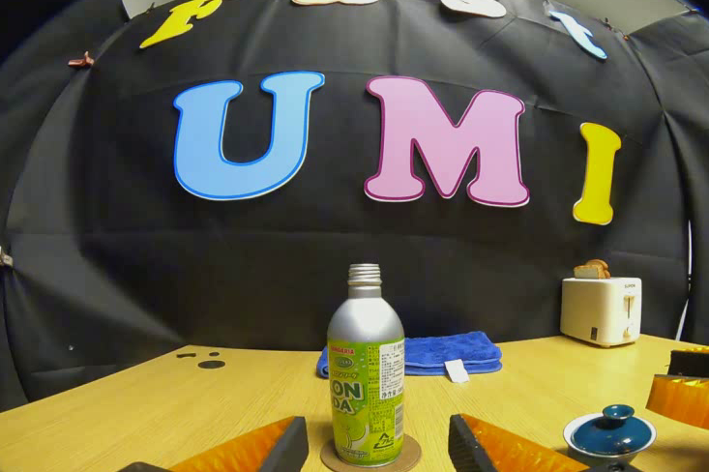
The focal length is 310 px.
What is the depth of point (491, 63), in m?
0.583
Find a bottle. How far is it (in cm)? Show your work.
Position in the image: (366, 379)
Edges: (329, 367), (405, 365)
Size in pixels = √((405 − 329)² + (367 − 365)²) = 76 px
Actual size ≈ 5.9 cm
Distance from the camera = focal length × actual size ÷ size in pixels = 310 × 5.9 ÷ 76 = 24.1 cm
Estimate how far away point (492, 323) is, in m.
0.676
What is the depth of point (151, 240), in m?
0.554
